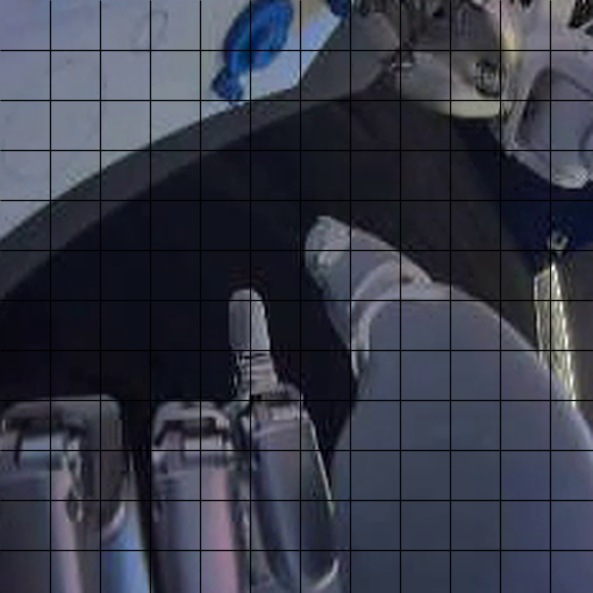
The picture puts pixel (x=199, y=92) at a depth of 26.0 centimeters.
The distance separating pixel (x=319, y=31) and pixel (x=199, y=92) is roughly 15.4 centimeters.
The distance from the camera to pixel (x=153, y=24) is 16.4 centimeters.
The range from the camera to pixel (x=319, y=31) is 33.3 centimeters.
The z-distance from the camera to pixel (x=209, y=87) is 26.5 centimeters.
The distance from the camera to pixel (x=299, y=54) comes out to 34.6 centimeters.
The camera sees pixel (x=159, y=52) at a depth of 18.5 centimeters.
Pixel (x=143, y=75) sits 19.0 centimeters from the camera.
